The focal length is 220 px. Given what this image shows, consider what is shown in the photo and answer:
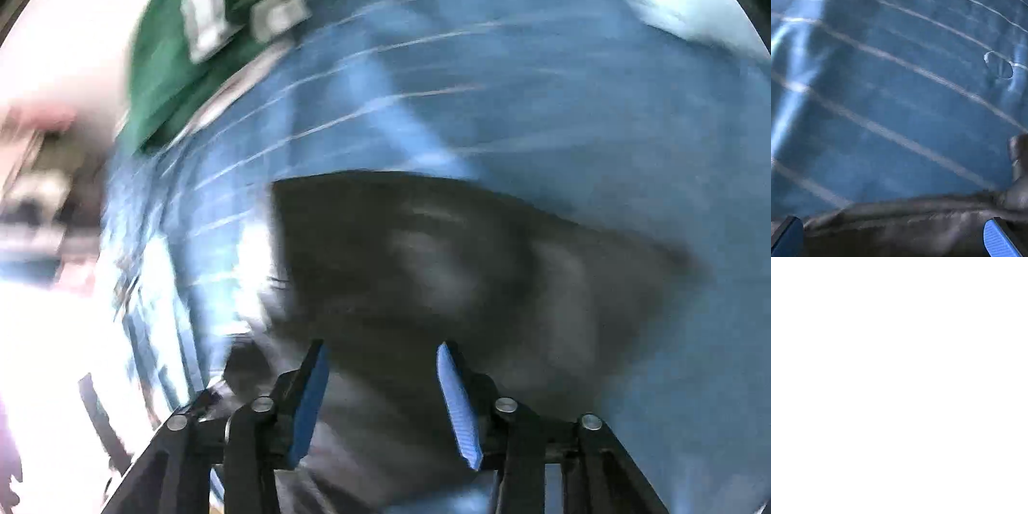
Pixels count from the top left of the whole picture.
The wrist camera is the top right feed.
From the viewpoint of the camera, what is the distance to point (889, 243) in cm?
11.8

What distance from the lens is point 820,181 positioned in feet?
0.430

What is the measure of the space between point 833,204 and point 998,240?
0.098 m

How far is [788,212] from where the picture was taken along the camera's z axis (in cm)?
12.1

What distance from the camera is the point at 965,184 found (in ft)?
0.468

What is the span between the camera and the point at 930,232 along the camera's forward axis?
0.394 ft

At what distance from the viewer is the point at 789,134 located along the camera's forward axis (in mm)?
132

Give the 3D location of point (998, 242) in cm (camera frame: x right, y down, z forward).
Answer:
(4.7, 5.1, 8.6)

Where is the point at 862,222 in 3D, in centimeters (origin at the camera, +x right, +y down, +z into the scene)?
(-2.2, 5.5, 12.2)

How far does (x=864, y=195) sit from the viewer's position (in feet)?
0.436

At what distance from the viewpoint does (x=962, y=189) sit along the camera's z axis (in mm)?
141

